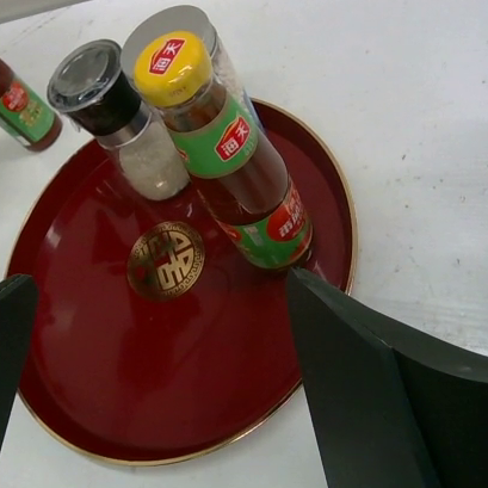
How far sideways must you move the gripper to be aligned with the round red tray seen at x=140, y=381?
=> 20 mm left
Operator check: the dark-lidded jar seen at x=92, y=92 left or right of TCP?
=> Left
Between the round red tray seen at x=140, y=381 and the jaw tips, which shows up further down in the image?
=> The round red tray seen at x=140, y=381
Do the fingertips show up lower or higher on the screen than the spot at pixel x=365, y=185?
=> Lower
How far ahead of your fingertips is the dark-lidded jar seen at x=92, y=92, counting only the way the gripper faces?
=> 181 mm
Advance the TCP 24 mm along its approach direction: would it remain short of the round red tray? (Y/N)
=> Y
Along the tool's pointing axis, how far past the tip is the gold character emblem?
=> 141 mm
